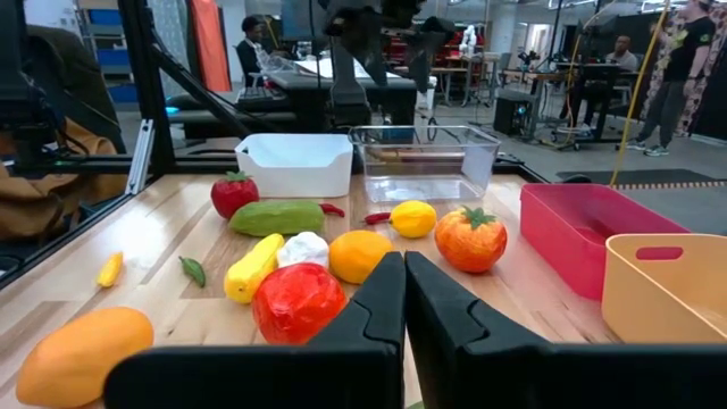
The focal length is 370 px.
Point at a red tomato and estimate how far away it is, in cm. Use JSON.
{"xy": [233, 189], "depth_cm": 50.8}
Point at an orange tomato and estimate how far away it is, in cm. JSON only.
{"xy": [470, 234], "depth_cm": 40.2}
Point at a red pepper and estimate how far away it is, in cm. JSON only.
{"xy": [377, 217], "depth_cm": 54.2}
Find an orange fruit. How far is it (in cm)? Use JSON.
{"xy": [359, 249], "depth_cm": 38.4}
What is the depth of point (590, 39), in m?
3.877
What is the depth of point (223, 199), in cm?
50.6
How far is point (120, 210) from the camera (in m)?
0.564
